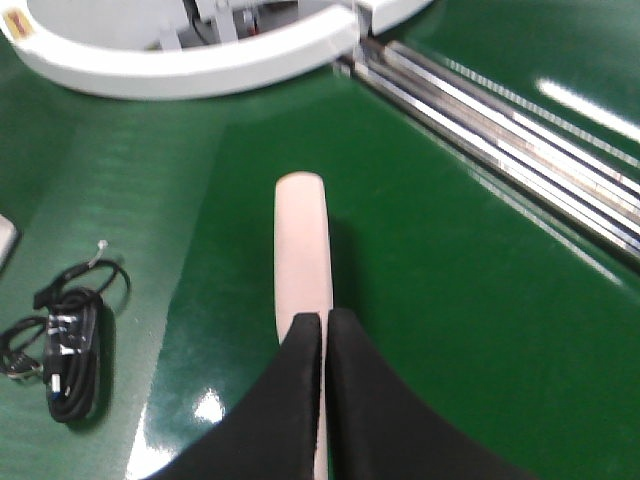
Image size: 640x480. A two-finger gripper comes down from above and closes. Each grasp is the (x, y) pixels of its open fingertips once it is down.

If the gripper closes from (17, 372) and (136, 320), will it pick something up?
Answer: Yes

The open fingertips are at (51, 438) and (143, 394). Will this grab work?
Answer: No

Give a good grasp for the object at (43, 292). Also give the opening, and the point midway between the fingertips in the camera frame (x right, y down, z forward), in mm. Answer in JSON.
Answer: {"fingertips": [[36, 358], [119, 319]], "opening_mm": 62, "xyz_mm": [-180, 85, 369]}

